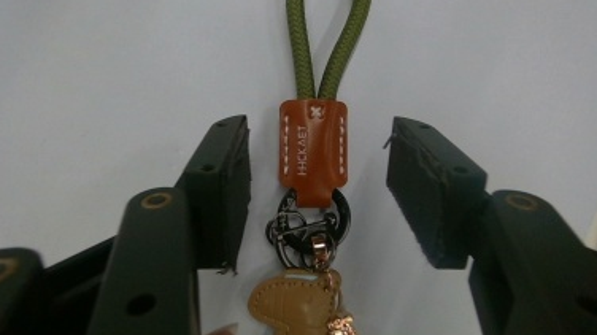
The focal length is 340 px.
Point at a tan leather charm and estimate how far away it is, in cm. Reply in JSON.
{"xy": [313, 118], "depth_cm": 12.8}
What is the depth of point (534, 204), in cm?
7.2
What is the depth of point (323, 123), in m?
0.13
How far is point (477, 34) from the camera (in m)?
0.15
